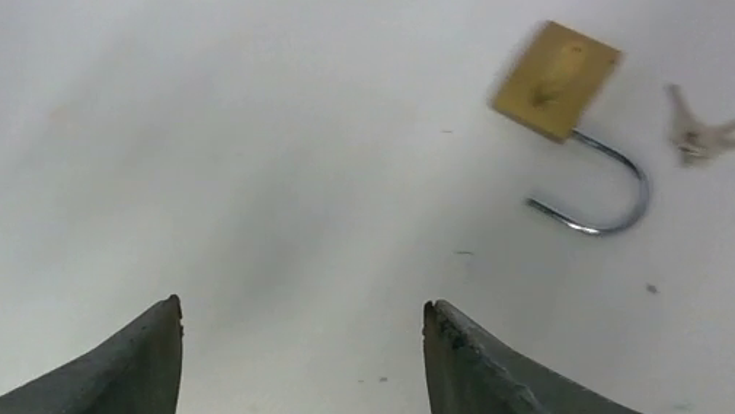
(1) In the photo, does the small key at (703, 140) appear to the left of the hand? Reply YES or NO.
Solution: NO
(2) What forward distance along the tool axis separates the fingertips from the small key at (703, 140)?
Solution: Around 0.192 m forward.
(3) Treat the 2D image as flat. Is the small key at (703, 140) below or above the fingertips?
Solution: The small key at (703, 140) appears above the fingertips in the 2D image.
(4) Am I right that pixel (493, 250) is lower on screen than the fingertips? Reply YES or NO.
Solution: NO.
